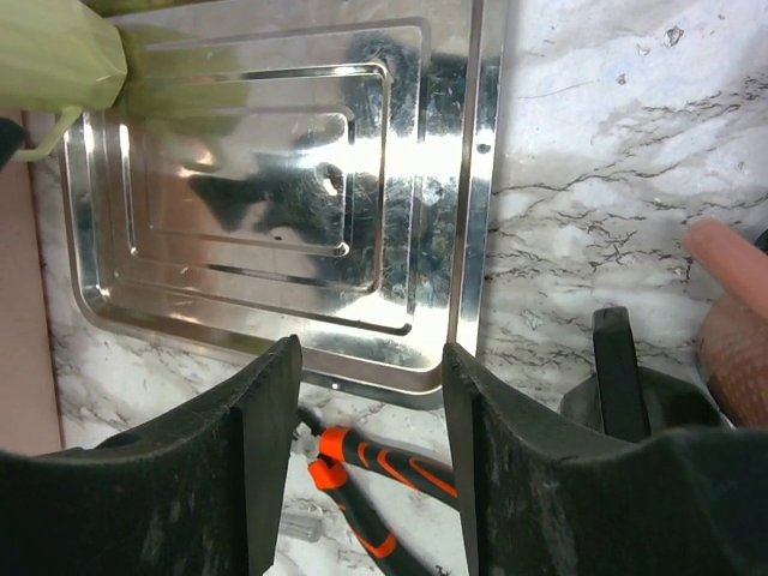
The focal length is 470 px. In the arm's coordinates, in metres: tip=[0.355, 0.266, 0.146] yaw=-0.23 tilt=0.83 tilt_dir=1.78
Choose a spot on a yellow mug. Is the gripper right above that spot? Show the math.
Yellow mug: pixel (63, 57)
Spot straight below the gripper: (471, 297)
Offset right in the picture ≈ -0.253 m
Offset up in the picture ≈ 0.149 m
Picture right, in the arm's axes = (cos(yaw), sin(yaw)) = (cos(-0.23), sin(-0.23)) = (0.974, -0.228)
Picture up, in the arm's axes = (-sin(yaw), cos(yaw)) = (0.228, 0.974)
Move = offset right * picture right + offset up * picture up = -0.253 * (0.974, -0.228) + 0.149 * (0.228, 0.974) = (-0.212, 0.203) m
Goal = tip + move = (0.355, 0.266) + (-0.212, 0.203) = (0.143, 0.469) m
Distance to move = sqrt((-0.212)^2 + 0.203^2) = 0.294 m
Lined up (within 0.02 m)? 0.294 >= 0.02, so no
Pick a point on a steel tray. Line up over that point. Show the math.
Steel tray: pixel (281, 179)
Spot straight below the gripper: (471, 297)
Offset right in the picture ≈ -0.126 m
Offset up in the picture ≈ 0.070 m
Picture right, in the arm's axes = (cos(yaw), sin(yaw)) = (cos(-0.23), sin(-0.23)) = (0.974, -0.228)
Picture up, in the arm's axes = (-sin(yaw), cos(yaw)) = (0.228, 0.974)
Move = offset right * picture right + offset up * picture up = -0.126 * (0.974, -0.228) + 0.070 * (0.228, 0.974) = (-0.107, 0.097) m
Goal = tip + move = (0.355, 0.266) + (-0.107, 0.097) = (0.248, 0.363) m
Distance to move = sqrt((-0.107)^2 + 0.097^2) = 0.144 m
Lined up before moving (within 0.02 m)? 0.144 >= 0.02, so no
